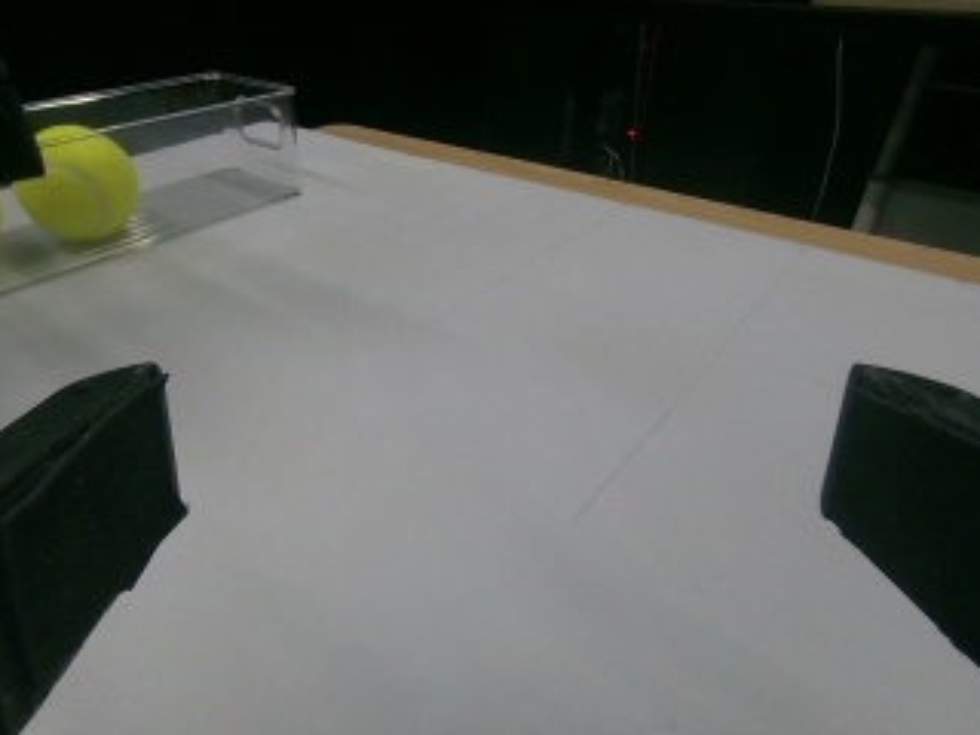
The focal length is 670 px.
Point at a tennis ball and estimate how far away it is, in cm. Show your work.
Location: (81, 200)
Endpoints: (56, 235), (103, 135)
Span in the image = √((103 − 56)² + (235 − 135)²) = 110 px
Actual span ≈ 6.0 cm
Distance from the camera = focal length × actual span ÷ span in the image = 670 × 6.0 ÷ 110 = 36.5 cm
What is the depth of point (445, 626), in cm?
18.3
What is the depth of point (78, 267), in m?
0.379
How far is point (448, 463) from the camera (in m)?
0.239
